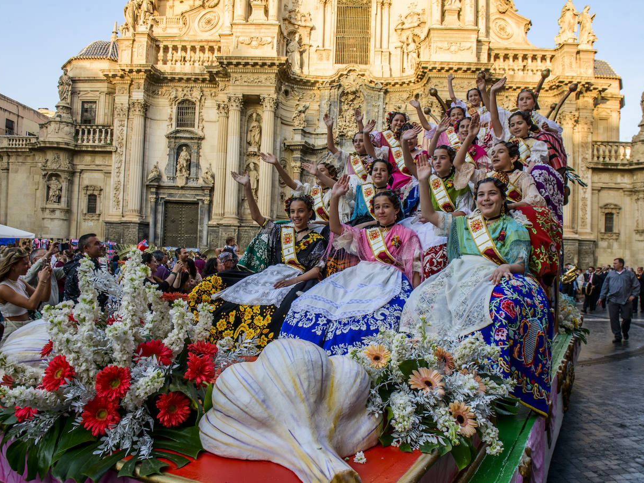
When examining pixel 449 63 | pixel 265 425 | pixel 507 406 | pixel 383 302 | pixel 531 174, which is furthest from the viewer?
pixel 449 63

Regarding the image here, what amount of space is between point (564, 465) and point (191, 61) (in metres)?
24.3

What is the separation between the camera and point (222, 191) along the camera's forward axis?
22.7 metres

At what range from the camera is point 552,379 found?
3711mm

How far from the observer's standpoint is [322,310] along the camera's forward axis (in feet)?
12.5

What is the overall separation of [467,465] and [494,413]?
0.41 m

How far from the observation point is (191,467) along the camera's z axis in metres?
1.74

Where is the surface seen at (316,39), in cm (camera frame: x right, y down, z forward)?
(-30, -1044, 2451)

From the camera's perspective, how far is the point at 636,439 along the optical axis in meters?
4.87

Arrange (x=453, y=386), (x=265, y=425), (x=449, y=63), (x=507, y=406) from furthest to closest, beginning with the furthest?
(x=449, y=63) → (x=507, y=406) → (x=453, y=386) → (x=265, y=425)

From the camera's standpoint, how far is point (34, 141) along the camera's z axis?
84.0ft

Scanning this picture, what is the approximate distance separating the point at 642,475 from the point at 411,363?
3114mm

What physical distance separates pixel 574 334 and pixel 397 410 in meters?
5.19

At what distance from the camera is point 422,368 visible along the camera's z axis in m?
2.31

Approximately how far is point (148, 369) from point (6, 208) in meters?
29.5

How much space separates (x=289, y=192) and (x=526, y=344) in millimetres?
21448

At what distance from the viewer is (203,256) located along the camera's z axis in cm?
2110

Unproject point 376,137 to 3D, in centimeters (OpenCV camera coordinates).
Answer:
(83, -159, 726)

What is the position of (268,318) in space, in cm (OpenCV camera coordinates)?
(-50, 72, 442)

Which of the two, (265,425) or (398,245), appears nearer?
(265,425)

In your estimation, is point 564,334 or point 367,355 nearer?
point 367,355

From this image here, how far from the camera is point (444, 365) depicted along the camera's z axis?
2452 mm

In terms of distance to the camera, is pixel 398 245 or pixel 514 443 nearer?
pixel 514 443
